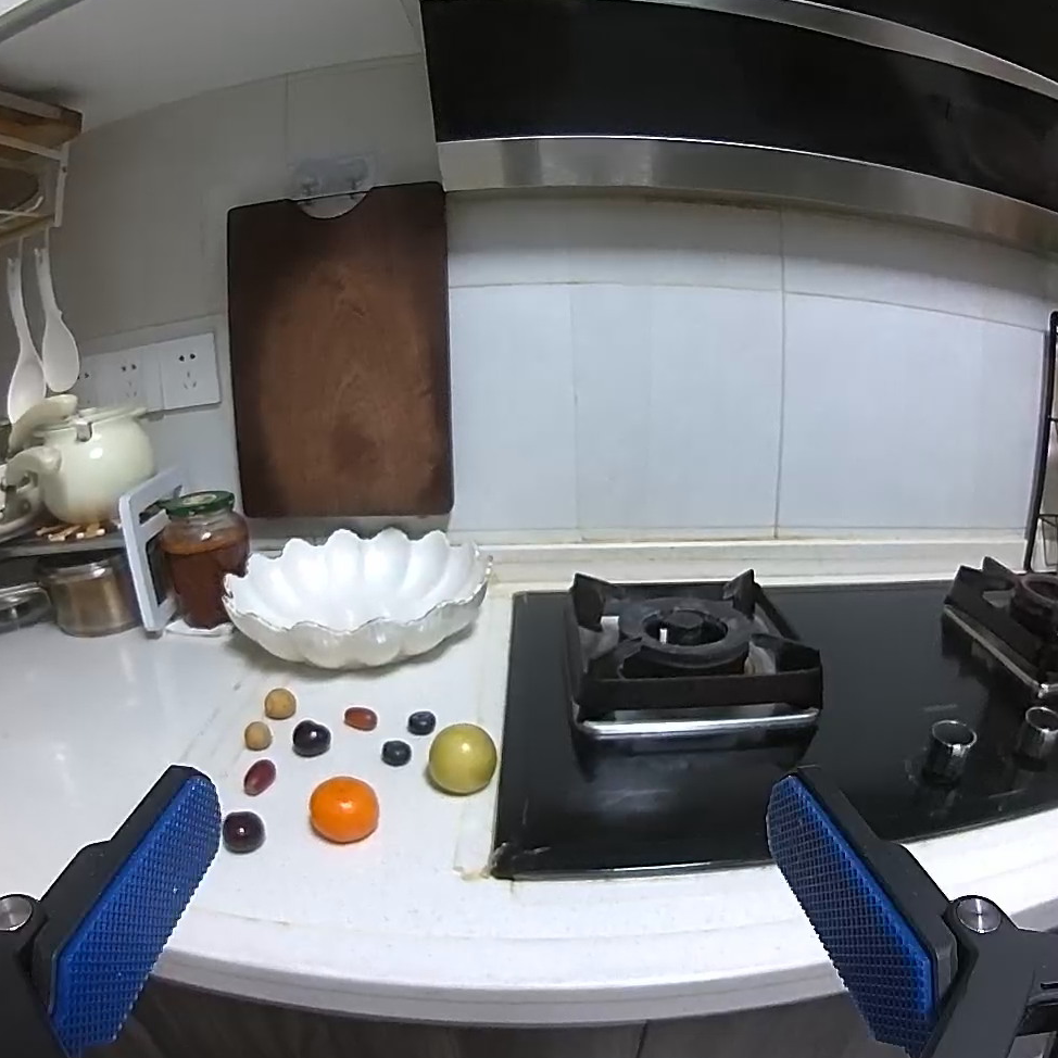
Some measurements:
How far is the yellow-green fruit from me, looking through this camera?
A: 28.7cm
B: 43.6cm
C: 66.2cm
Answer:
B
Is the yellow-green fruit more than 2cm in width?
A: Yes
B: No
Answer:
A
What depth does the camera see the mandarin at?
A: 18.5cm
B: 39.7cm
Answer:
B
